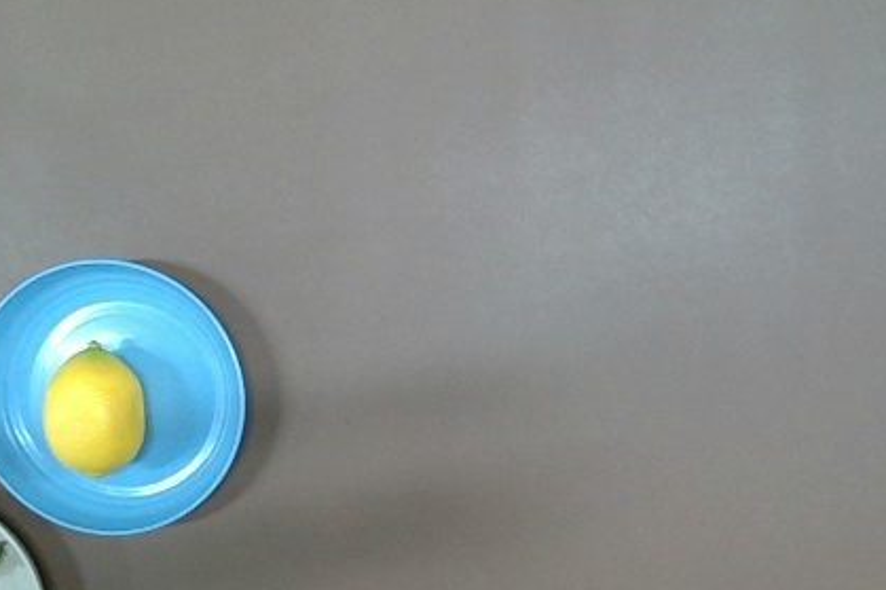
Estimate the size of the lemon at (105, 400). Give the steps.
True size ~ 7.7 cm
Edge pixels: (61, 463), (130, 367)
Size in the image = sqrt((130 - 61)**2 + (463 - 367)**2) = 118 px
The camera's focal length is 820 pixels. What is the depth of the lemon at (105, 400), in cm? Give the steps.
Depth = focal length * true size / size in the image = 820 * 7.7 / 118 = 53.5 cm
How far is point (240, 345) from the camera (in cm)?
59.9
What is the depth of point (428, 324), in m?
0.60
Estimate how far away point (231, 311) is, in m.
0.60
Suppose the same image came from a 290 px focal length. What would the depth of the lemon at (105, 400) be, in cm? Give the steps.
Depth = focal length * true size / size in the image = 290 * 7.7 / 118 = 18.9 cm
